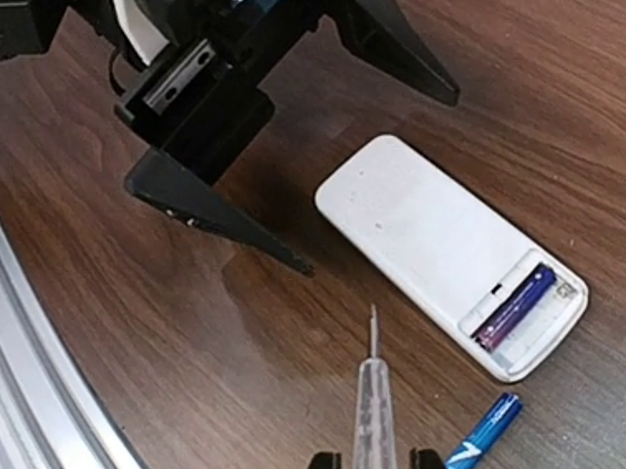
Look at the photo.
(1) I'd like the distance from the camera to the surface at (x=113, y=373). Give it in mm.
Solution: The photo places the surface at (x=113, y=373) at a depth of 283 millimeters.
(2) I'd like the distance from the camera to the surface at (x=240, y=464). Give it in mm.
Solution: The photo places the surface at (x=240, y=464) at a depth of 241 millimeters.
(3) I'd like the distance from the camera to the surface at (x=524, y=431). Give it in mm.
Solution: The photo places the surface at (x=524, y=431) at a depth of 210 millimeters.
